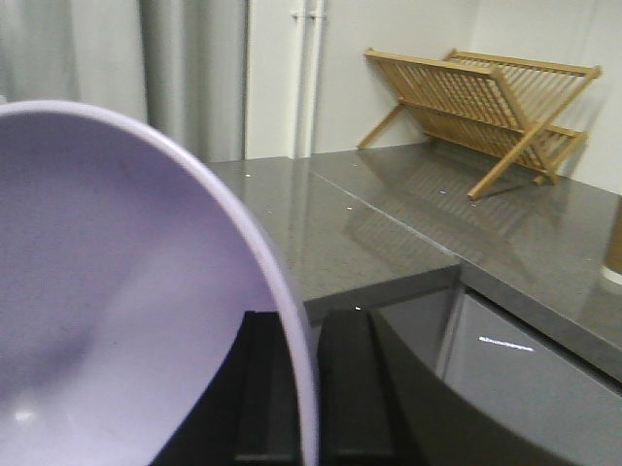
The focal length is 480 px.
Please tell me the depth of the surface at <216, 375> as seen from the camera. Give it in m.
0.09
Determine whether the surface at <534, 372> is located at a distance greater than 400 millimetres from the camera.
Yes
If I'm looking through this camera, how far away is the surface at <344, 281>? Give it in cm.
70
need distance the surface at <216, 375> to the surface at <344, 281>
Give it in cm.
62
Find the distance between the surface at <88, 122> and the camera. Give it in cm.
11
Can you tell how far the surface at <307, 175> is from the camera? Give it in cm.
114
